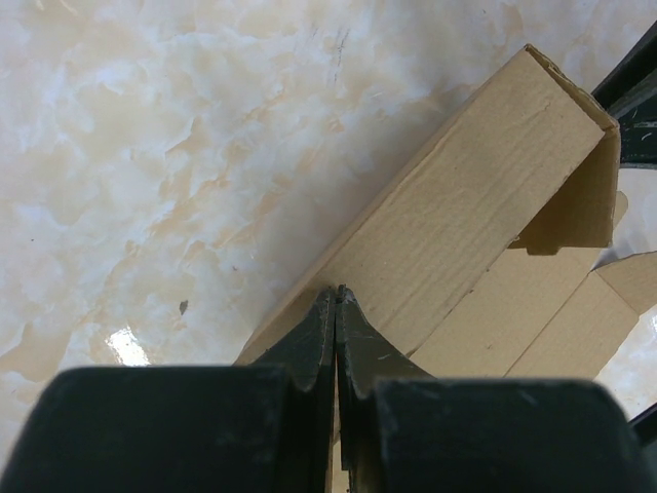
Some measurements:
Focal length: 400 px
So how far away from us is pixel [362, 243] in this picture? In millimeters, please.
152 mm from the camera.
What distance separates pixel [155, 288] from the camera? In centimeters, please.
The camera is 22.9 cm from pixel [155, 288].
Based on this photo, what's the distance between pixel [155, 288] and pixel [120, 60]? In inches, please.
I'd say 5.1 in.
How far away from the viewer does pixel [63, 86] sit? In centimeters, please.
I'd say 21.9 cm.
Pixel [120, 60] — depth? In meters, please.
0.223 m, roughly.
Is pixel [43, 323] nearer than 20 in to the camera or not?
yes
